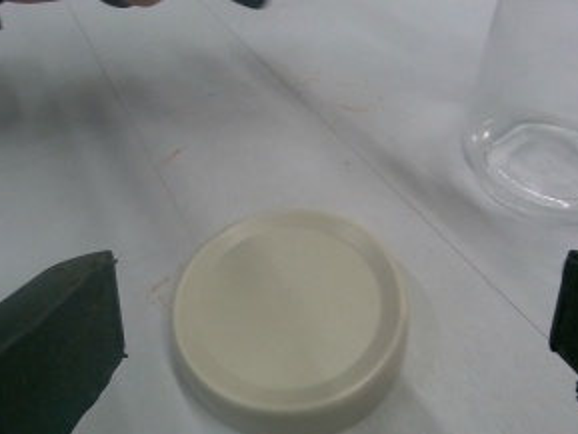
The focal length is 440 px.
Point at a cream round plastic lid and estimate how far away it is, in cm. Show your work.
Pixel: (291, 305)
Edge pixels: (175, 326), (407, 326)
Size in pixels = 407 - 175 = 232 px
Physical size ≈ 7.7 cm
Distance from the camera = focal length × physical size / size in pixels = 440 × 7.7 / 232 = 14.6 cm
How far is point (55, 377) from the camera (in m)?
0.065
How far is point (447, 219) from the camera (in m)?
0.192
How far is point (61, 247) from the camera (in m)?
0.196
